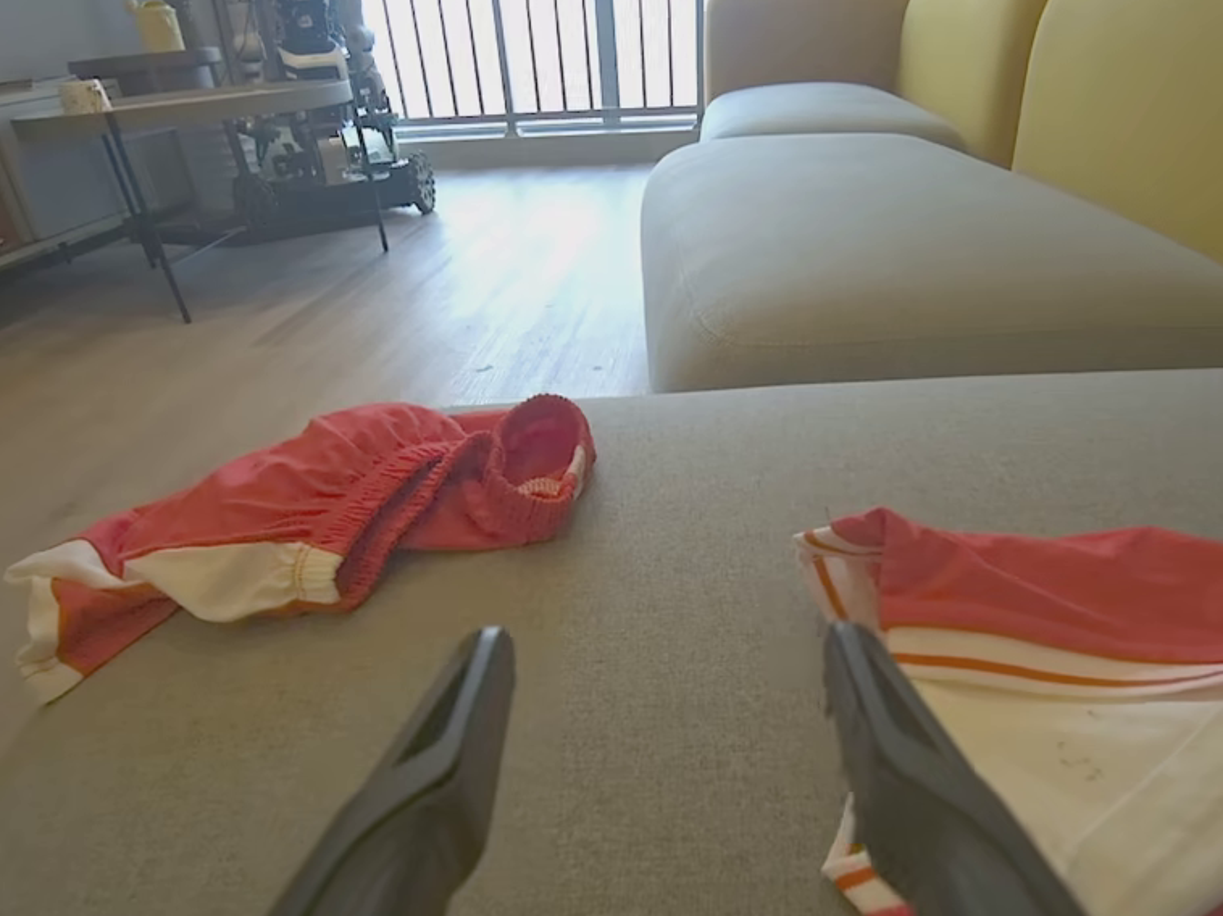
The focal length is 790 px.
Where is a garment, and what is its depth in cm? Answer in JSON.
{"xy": [273, 541], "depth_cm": 31.7}
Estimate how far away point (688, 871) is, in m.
0.213
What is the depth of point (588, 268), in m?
2.146
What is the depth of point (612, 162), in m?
3.524
